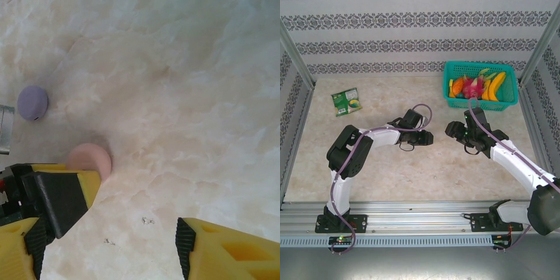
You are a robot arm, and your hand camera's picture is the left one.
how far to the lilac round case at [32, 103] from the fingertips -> 253 millimeters
